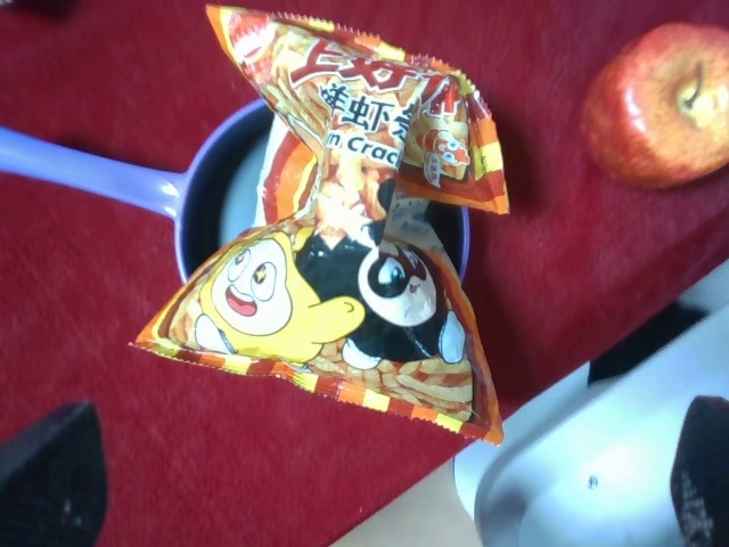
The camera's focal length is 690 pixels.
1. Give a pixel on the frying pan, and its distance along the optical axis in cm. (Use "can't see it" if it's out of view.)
(x=211, y=194), 36.8 cm
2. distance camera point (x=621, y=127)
Approximately 32.1 cm.
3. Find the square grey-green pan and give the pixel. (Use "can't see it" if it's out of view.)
can't see it
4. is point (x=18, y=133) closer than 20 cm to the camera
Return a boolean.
False
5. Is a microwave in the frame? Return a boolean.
False
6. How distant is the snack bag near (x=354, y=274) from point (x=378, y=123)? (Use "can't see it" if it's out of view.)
Approximately 5.3 cm.
